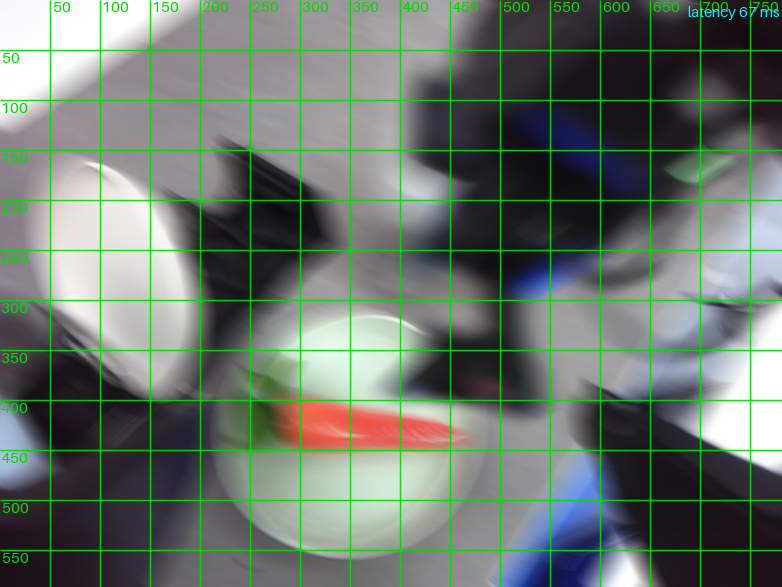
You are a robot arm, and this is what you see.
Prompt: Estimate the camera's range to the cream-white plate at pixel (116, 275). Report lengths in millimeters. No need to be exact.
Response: 483 mm

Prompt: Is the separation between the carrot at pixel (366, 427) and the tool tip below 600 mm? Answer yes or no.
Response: yes

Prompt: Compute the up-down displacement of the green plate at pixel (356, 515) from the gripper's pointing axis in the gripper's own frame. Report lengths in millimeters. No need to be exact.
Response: 238 mm down

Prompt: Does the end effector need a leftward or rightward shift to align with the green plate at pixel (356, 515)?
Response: left

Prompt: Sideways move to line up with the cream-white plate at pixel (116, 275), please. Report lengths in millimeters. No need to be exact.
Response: 245 mm to the left

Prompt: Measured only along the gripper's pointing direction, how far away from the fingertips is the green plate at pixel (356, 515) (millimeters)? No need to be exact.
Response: 227 mm

